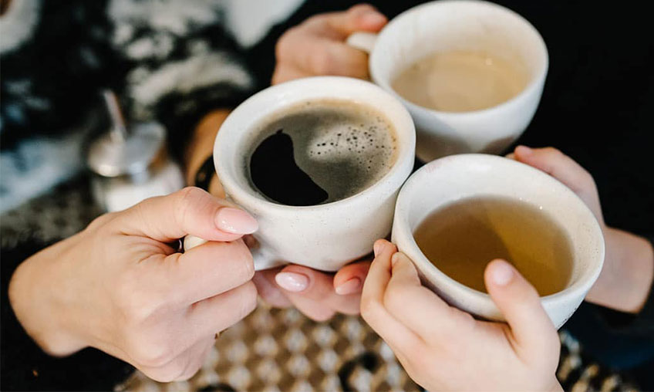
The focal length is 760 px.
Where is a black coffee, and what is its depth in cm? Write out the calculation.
Pixel: (320, 152)
Endpoints: (246, 169), (394, 135)
Size in pixels = √((394 - 246)² + (169 - 135)²) = 152 px
Real size ≈ 7.7 cm
Distance = focal length × real size / size in pixels = 760 × 7.7 / 152 = 38.5 cm
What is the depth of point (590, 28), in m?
0.508
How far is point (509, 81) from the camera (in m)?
0.452
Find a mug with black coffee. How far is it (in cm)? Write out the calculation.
Pixel: (316, 169)
Endpoints: (187, 248), (390, 95)
Size in pixels = √((390 - 187)² + (248 - 95)²) = 254 px
Real size ≈ 12.6 cm
Distance = focal length × real size / size in pixels = 760 × 12.6 / 254 = 37.7 cm
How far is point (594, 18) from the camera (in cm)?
50.6
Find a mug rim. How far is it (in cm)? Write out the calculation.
Pixel: (470, 291)
Endpoints: (394, 214), (602, 260)
Size in pixels = √((602 - 394)² + (260 - 214)²) = 213 px
Real size ≈ 9.0 cm
Distance = focal length × real size / size in pixels = 760 × 9.0 / 213 = 32.1 cm
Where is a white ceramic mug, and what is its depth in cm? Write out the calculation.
Pixel: (325, 220)
Endpoints: (305, 264), (323, 76)
Size in pixels = √((323 - 305)² + (264 - 76)²) = 189 px
Real size ≈ 8.8 cm
Distance = focal length × real size / size in pixels = 760 × 8.8 / 189 = 35.4 cm
